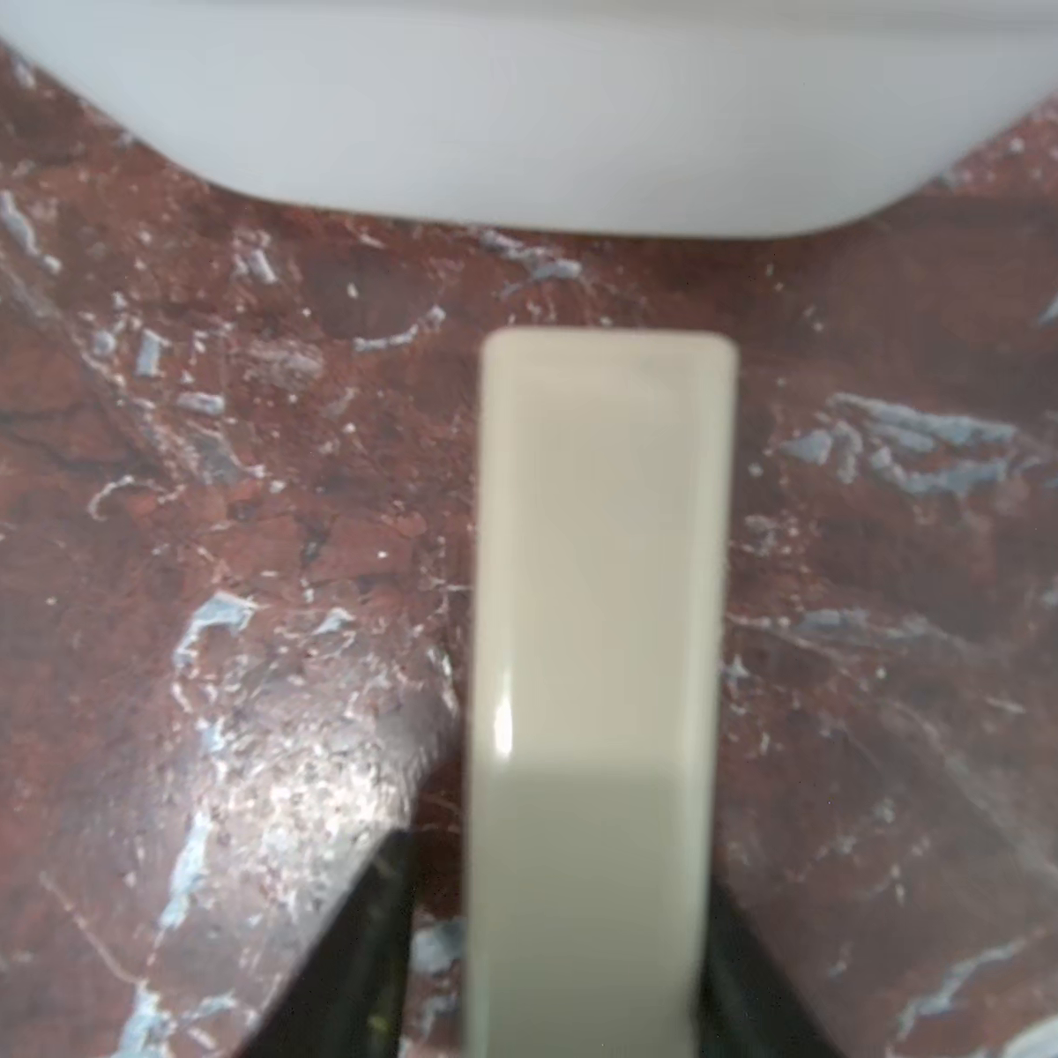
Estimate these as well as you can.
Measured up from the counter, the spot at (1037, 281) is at 0.0 centimetres.
